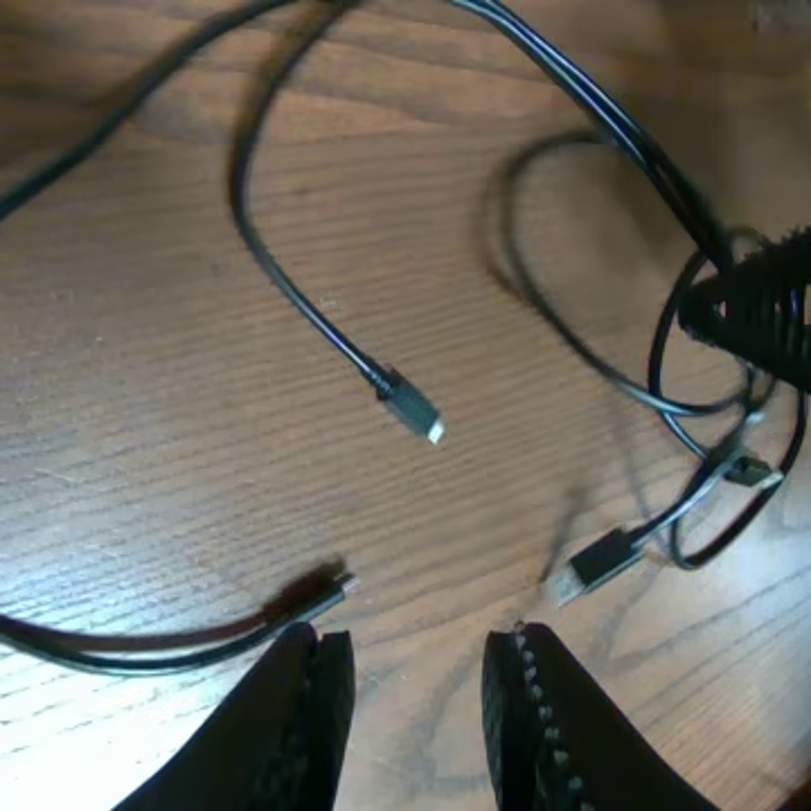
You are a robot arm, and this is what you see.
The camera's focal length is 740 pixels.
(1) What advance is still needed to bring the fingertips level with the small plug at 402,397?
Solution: 15.5 centimeters
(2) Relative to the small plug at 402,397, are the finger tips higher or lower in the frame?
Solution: lower
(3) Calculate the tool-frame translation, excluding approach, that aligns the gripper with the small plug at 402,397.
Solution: left: 0.6 centimeters and down: 3.5 centimeters
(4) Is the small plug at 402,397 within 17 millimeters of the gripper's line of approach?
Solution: no
